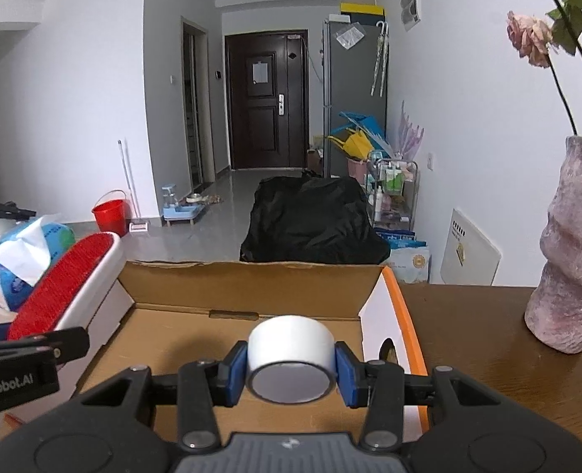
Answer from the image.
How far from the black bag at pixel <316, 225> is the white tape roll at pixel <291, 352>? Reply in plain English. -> A straight line from the white tape roll at pixel <291, 352> to the black bag at pixel <316, 225> would be 49.9 in long.
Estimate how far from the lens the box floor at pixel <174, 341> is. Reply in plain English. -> The box floor at pixel <174, 341> appears at a camera distance of 12.0 in.
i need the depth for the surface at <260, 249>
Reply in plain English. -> The photo places the surface at <260, 249> at a depth of 48.1 in.
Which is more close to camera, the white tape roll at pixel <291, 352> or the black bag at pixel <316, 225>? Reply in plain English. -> For the white tape roll at pixel <291, 352> versus the black bag at pixel <316, 225>, closer to the camera is the white tape roll.
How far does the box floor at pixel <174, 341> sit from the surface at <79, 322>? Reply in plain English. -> The Euclidean distance from the surface at <79, 322> to the box floor at pixel <174, 341> measures 6.3 in.
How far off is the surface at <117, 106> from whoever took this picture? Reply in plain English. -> The estimated depth of the surface at <117, 106> from the camera is 87.2 in.
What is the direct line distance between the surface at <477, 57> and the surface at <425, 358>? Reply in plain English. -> Going straight from the surface at <477, 57> to the surface at <425, 358> covers 46.5 in.
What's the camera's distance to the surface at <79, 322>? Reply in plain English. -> In camera coordinates, the surface at <79, 322> has a depth of 6.2 in.
